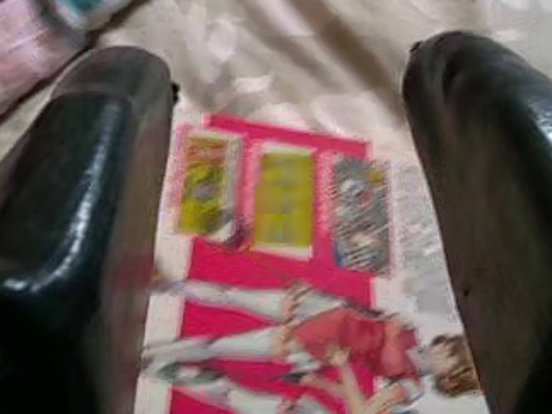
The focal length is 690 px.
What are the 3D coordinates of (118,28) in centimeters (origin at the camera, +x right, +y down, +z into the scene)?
(-7.8, -8.8, 32.5)

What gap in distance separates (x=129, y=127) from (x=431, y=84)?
43 millimetres

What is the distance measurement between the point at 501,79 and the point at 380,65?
25.1 cm

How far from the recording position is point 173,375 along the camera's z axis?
0.24m

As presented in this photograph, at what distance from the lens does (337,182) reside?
27.9 centimetres

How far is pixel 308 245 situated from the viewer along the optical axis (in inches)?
10.36

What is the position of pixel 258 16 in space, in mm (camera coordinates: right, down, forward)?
(-9, -97, 336)

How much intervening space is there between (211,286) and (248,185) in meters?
0.04

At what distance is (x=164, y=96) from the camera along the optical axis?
0.310ft

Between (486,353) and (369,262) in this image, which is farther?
(369,262)

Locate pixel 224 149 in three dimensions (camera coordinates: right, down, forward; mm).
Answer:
(-22, -24, 283)

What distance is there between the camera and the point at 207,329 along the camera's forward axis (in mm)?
247

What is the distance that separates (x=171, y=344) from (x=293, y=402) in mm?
47

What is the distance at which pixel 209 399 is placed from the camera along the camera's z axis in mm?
235

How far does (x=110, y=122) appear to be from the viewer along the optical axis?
2.76 inches

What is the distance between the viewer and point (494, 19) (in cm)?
33.7

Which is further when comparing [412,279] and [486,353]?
[412,279]

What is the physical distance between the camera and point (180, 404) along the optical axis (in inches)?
9.20

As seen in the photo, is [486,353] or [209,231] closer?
[486,353]

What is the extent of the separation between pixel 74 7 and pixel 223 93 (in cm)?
8.3

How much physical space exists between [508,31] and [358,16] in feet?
0.25
